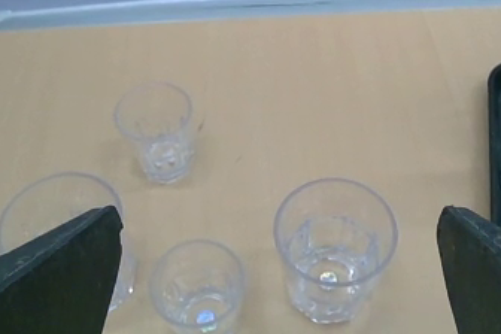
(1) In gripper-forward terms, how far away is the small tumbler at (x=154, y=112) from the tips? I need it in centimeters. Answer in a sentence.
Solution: In the pointing direction, the distance still to close between the jaws and the small tumbler at (x=154, y=112) is 26.3 centimeters.
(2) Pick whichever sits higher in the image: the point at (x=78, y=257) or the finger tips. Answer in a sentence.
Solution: The finger tips are higher in the image.
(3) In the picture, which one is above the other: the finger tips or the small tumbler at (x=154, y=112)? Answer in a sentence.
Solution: In the picture, the small tumbler at (x=154, y=112) is above the finger tips.
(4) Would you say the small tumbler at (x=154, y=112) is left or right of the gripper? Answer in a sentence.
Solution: Relative to my fingers, the small tumbler at (x=154, y=112) is on my left.
